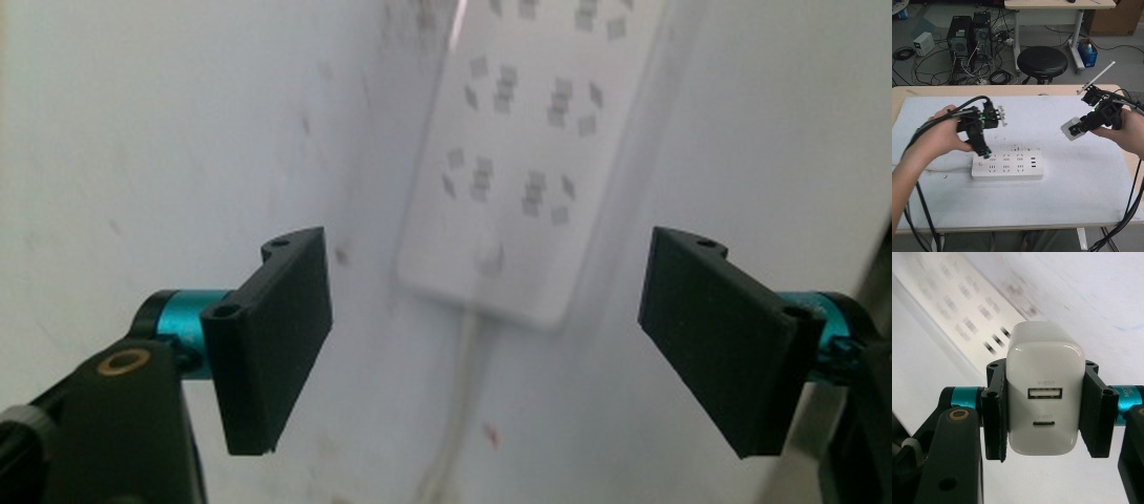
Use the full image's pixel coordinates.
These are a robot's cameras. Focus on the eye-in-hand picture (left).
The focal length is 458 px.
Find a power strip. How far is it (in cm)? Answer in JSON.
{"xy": [523, 158], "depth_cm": 21.1}
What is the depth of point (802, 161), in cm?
21.3
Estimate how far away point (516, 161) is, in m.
0.211
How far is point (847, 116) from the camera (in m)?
0.207
